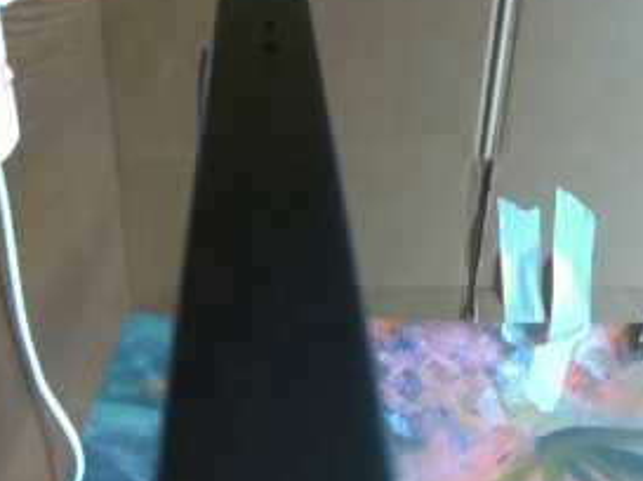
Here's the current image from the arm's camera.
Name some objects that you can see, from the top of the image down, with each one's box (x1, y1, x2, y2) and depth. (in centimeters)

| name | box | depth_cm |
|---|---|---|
| masking tape strip | [549, 189, 596, 342] | 94.3 |
| masking tape strip | [497, 198, 546, 325] | 94.6 |
| masking tape strip | [523, 335, 584, 413] | 105.8 |

